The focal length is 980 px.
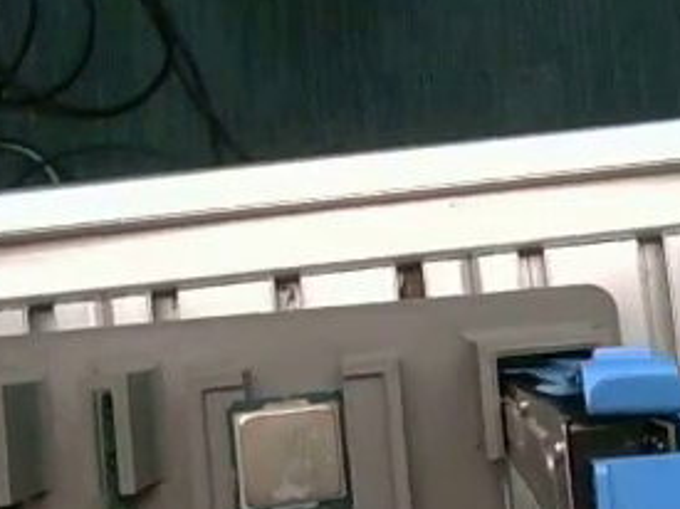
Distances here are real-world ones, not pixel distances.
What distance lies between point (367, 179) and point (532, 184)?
54 mm

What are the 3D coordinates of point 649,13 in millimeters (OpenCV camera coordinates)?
(373, -292, 1146)

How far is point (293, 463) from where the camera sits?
0.992ft

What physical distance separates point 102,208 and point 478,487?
0.151 meters

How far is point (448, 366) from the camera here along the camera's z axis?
0.307m

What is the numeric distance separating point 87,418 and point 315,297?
7.7cm

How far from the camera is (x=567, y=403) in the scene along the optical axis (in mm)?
175

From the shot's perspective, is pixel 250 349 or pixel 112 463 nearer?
pixel 112 463

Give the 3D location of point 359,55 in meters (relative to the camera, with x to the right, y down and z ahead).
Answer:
(0.027, -0.236, 1.182)

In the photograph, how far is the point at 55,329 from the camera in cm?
33.4

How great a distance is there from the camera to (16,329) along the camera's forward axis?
13.08 inches

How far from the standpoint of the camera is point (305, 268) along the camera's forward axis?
32.5 centimetres

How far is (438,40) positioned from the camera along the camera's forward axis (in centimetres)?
117.3

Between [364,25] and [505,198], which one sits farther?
[364,25]

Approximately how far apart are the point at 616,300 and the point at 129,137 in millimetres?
969

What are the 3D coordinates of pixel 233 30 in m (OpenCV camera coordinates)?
(-0.122, -0.265, 1.203)

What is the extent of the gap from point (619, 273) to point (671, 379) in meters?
0.169

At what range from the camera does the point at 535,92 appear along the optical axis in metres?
1.153

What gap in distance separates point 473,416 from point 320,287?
0.065 metres

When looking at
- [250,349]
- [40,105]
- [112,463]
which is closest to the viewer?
[112,463]

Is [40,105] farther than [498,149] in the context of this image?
Yes

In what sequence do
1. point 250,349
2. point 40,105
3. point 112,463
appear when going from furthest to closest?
1. point 40,105
2. point 250,349
3. point 112,463

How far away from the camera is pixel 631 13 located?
3.769 ft
